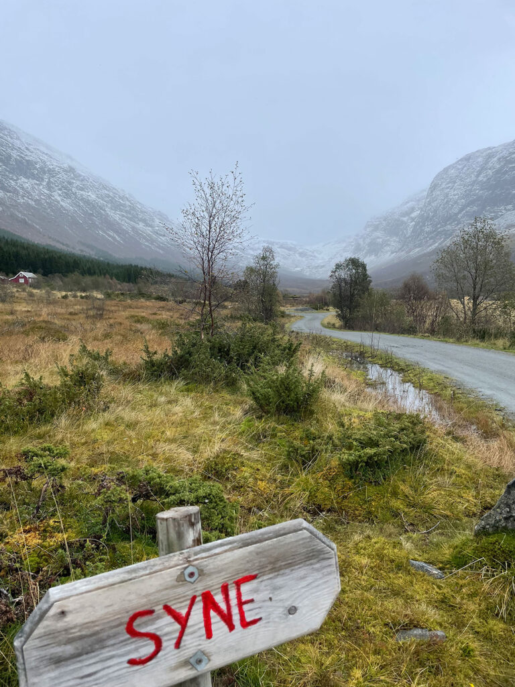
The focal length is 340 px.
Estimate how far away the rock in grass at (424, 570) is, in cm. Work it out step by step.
Endpoints: (408, 562), (444, 576)
Real size ≈ 27.0 cm
Apparent size = √((444 − 408)² + (576 − 562)²) = 39 px
Depth = focal length × real size ÷ apparent size = 340 × 27.0 ÷ 39 = 235.4 cm
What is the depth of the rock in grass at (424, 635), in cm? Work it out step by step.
Endpoints: (396, 634), (445, 635)
Real size ≈ 27.5 cm
Apparent size = √((445 − 396)² + (635 − 634)²) = 49 px
Depth = focal length × real size ÷ apparent size = 340 × 27.5 ÷ 49 = 190.8 cm
